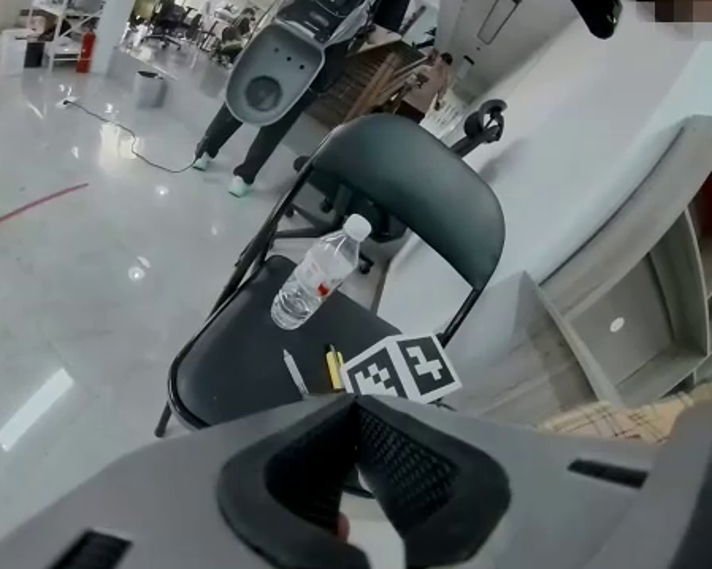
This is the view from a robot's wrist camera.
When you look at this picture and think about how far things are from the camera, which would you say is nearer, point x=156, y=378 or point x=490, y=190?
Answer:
point x=490, y=190
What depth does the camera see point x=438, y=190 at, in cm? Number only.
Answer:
43.8
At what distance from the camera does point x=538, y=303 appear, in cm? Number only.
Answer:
42.7
